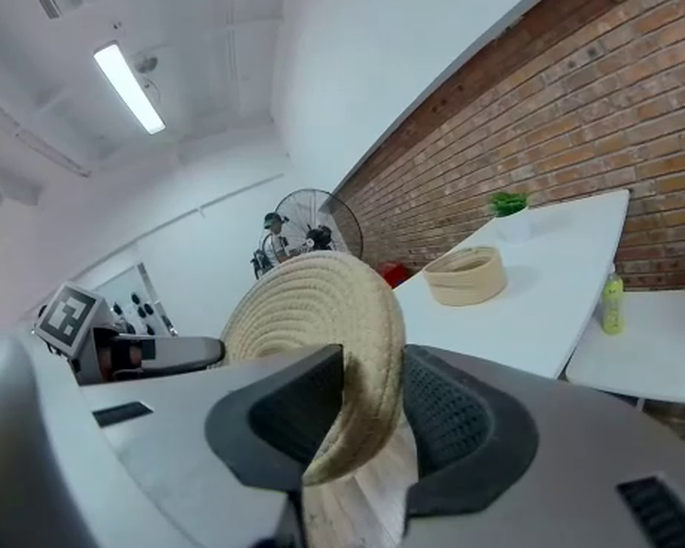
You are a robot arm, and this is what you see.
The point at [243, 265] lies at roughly 293.2cm from the camera.
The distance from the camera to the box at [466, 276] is 42.3cm.
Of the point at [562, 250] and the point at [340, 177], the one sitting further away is the point at [340, 177].
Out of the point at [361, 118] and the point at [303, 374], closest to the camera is the point at [303, 374].
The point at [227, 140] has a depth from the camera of 272.0cm.
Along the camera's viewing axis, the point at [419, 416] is 9.1cm out.
